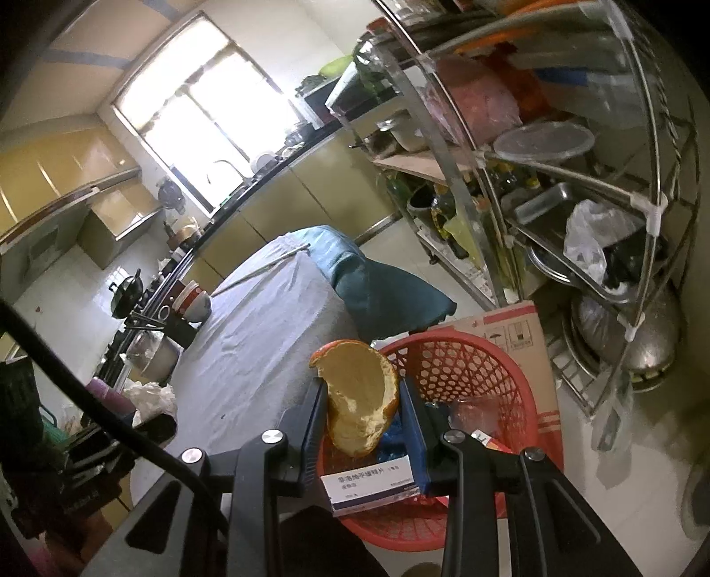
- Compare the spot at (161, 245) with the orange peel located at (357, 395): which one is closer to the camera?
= orange peel located at (357, 395)
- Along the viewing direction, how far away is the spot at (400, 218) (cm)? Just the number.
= 175.6
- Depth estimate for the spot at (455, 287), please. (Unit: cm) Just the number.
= 108.9
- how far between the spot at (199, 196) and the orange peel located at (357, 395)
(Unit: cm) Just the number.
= 251.8
